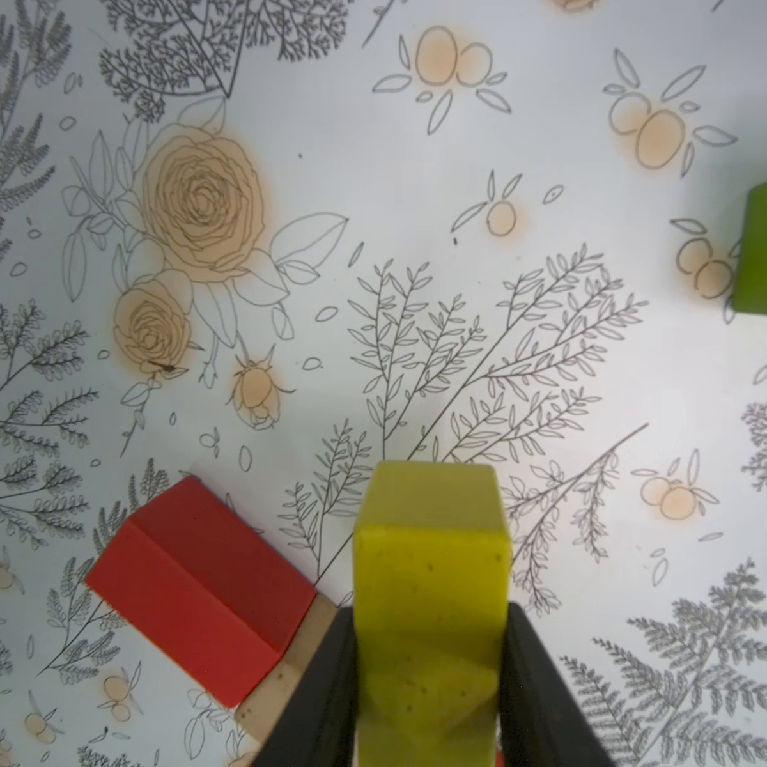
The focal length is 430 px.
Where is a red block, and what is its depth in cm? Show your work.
Location: (192, 576)
Endpoints: (127, 518), (281, 657)
Apparent span = √((281 - 127)² + (657 - 518)²) = 207 px
True span ≈ 5.7 cm
Distance = focal length · true span / apparent span = 430 · 5.7 / 207 = 11.8 cm
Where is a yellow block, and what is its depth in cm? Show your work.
Location: (430, 552)
Endpoints: (355, 614), (505, 614)
Apparent span = 505 - 355 = 150 px
True span ≈ 2.7 cm
Distance = focal length · true span / apparent span = 430 · 2.7 / 150 = 7.7 cm
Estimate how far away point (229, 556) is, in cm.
13.6
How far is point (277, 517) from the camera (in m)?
0.148
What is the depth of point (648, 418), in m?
0.125
